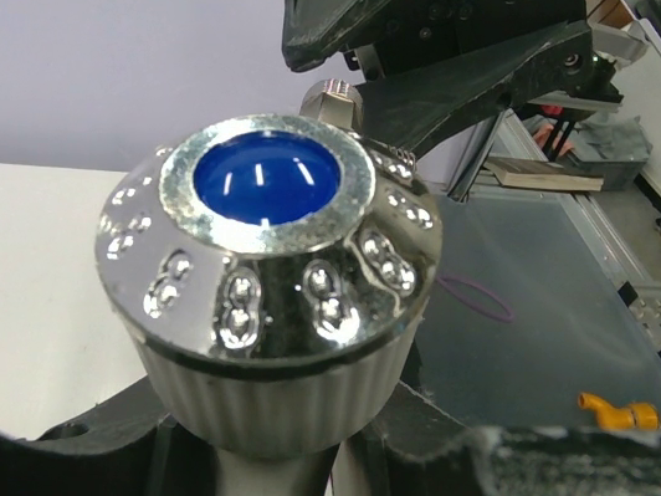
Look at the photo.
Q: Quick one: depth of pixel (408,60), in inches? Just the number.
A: 8.9
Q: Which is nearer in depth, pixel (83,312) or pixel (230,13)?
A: pixel (83,312)
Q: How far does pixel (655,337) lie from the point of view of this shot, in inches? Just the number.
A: 31.7
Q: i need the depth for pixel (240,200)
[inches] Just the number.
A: 2.9
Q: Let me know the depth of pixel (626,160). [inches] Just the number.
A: 102.1
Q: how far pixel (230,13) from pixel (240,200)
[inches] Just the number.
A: 29.5
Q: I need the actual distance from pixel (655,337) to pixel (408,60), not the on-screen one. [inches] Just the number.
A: 29.8
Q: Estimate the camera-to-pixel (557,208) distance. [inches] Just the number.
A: 39.7
